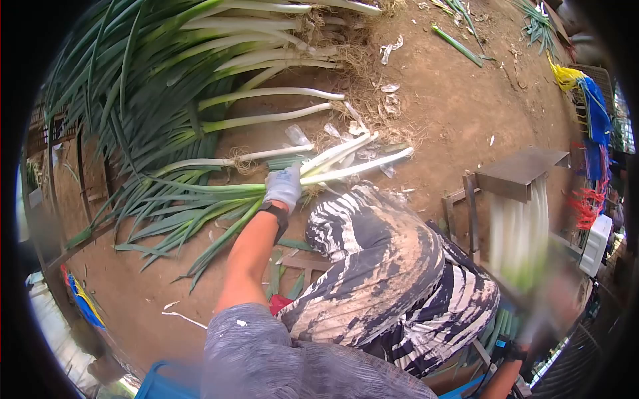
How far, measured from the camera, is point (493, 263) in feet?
1.341

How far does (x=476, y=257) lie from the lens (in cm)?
44.2

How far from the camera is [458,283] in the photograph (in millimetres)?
281

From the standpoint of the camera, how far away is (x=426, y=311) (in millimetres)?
292

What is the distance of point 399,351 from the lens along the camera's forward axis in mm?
283

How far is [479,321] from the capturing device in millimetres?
212

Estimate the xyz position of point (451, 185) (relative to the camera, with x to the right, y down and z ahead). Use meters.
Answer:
(0.403, -0.069, 0.585)

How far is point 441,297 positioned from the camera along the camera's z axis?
28.7 cm

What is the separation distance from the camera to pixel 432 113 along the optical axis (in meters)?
0.536

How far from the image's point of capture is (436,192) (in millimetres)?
592
